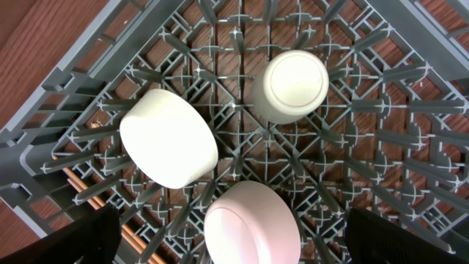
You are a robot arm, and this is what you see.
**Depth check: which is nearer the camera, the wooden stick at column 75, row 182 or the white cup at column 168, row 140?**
the white cup

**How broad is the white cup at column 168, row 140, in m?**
Approximately 0.101 m.

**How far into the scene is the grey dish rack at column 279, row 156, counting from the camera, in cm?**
33.8 cm.

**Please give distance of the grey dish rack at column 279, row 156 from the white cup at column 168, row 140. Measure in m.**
About 0.169 m apart.

